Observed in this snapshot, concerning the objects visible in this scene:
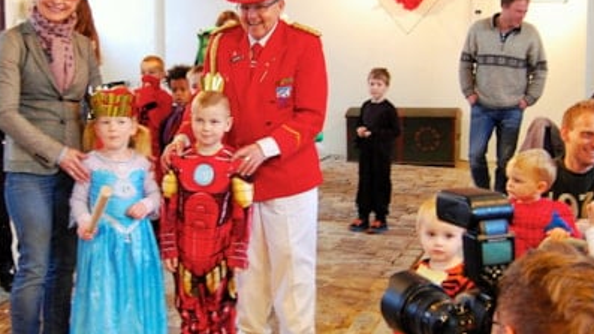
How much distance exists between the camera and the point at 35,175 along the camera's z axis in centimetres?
308

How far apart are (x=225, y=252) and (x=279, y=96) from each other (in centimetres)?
64

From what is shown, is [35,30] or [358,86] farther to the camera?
[358,86]

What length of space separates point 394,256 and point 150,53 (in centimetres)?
759

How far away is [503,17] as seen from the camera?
6199mm

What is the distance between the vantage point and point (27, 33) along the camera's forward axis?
122 inches

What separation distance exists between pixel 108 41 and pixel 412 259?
8291mm

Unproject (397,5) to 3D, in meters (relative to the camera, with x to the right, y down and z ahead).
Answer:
(1.35, -2.18, 11.28)

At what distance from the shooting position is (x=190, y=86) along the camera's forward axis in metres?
5.15

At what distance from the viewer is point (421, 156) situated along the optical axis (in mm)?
10787

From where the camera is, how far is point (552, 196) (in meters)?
3.57

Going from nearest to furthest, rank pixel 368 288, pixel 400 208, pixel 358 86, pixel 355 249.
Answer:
pixel 368 288 < pixel 355 249 < pixel 400 208 < pixel 358 86

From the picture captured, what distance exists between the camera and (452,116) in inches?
418

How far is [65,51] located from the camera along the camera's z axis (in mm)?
3151

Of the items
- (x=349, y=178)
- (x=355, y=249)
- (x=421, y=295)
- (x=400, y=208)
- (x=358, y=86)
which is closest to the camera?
(x=421, y=295)

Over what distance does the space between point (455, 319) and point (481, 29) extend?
5216 millimetres

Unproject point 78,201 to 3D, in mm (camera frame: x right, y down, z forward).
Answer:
(-827, 131, 3116)

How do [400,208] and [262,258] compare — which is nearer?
[262,258]

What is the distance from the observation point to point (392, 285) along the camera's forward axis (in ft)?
5.40

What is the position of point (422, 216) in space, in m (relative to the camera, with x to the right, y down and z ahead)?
(0.45, 0.18, 3.02)

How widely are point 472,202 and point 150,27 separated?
11280mm

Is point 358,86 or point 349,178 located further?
point 358,86

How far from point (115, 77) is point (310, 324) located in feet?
32.4
